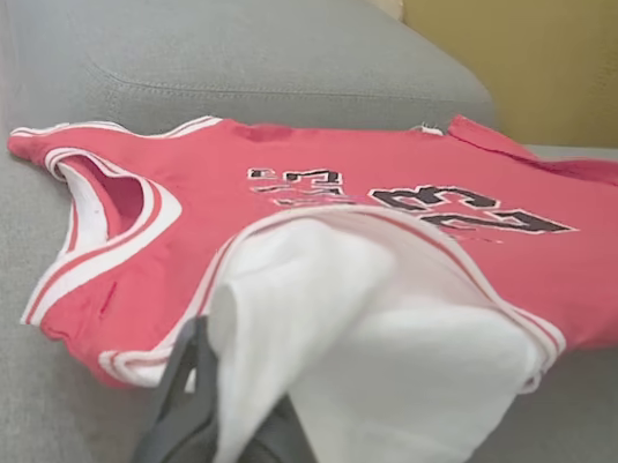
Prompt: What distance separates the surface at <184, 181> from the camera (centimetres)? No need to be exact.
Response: Around 30 centimetres.

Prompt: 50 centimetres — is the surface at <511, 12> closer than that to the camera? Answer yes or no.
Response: No.

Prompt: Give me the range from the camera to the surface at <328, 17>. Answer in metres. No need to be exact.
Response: Around 0.78 metres.

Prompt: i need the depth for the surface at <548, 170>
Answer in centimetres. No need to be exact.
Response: Around 47 centimetres.

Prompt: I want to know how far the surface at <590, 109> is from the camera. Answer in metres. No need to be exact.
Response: Around 0.78 metres.

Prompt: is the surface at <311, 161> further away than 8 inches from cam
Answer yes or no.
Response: Yes.

